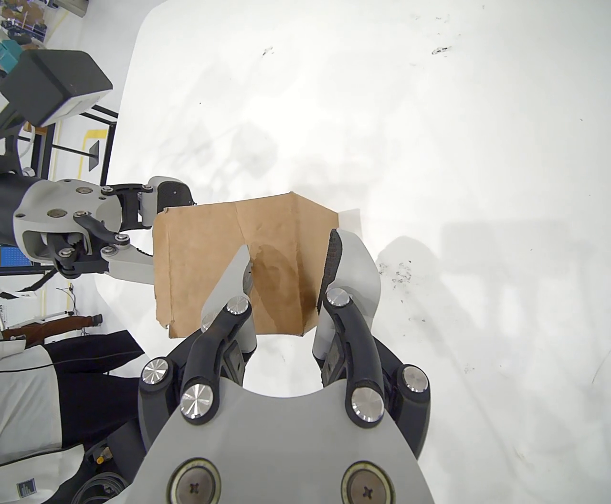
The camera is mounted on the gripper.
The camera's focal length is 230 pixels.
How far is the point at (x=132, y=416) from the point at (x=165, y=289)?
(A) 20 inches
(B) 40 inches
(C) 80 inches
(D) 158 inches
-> (B) 40 inches
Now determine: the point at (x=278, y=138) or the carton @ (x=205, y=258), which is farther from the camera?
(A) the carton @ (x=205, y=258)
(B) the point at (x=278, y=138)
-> (B) the point at (x=278, y=138)
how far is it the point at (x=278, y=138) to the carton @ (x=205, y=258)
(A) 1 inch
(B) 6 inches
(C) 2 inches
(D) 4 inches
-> (B) 6 inches
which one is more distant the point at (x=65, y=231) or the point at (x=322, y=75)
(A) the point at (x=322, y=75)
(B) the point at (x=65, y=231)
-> (A) the point at (x=322, y=75)
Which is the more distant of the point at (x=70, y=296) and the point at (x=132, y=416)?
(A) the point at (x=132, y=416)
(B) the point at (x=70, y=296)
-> (B) the point at (x=70, y=296)
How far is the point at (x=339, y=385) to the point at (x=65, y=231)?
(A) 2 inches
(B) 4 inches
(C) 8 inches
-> (C) 8 inches
